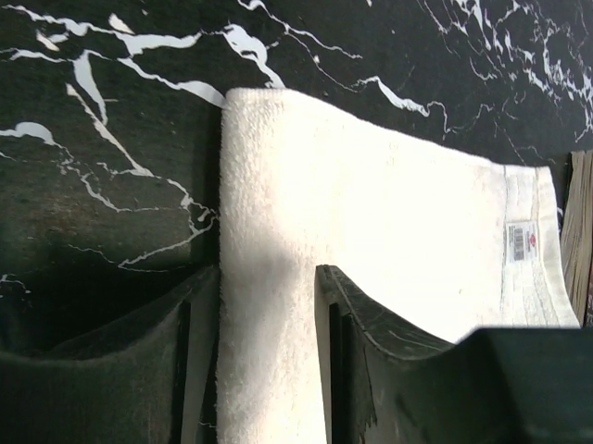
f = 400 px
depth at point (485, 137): 28.9 cm
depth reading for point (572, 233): 38.7 cm
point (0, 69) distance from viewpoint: 11.0 cm
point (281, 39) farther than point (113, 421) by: 11.3 cm
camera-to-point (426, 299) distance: 22.2 cm
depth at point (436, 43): 24.8 cm
